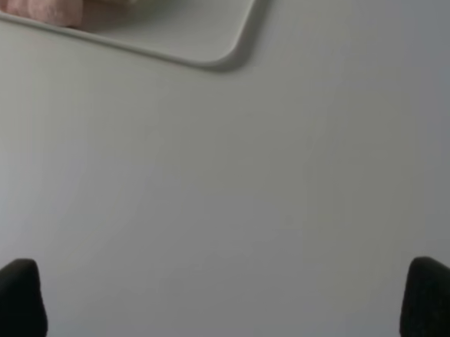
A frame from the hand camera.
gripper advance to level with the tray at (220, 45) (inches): 14.4
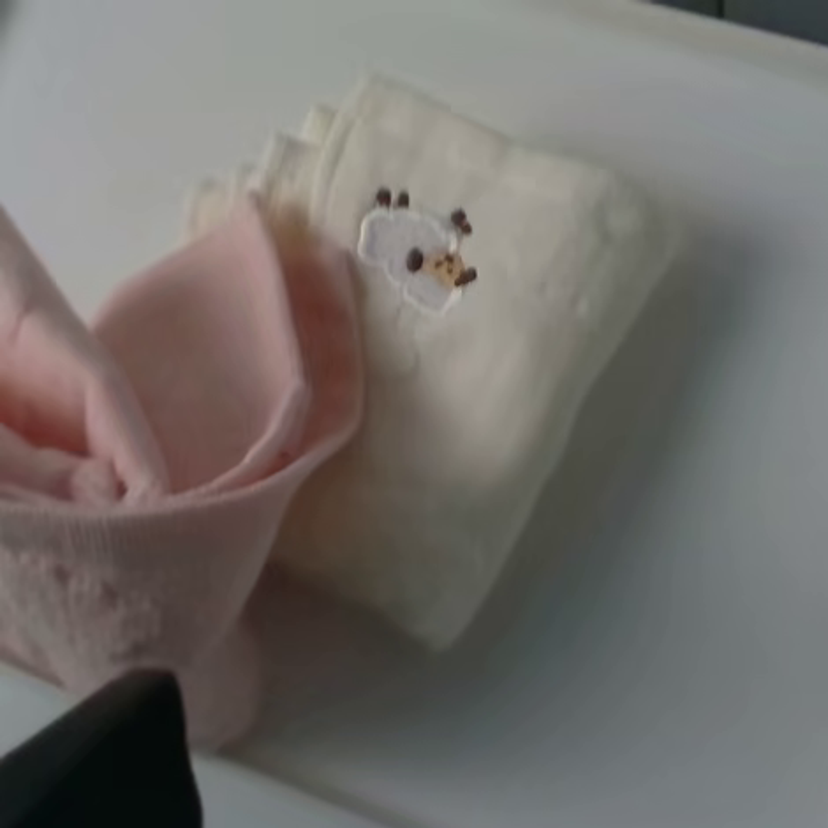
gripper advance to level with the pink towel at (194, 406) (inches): 6.8
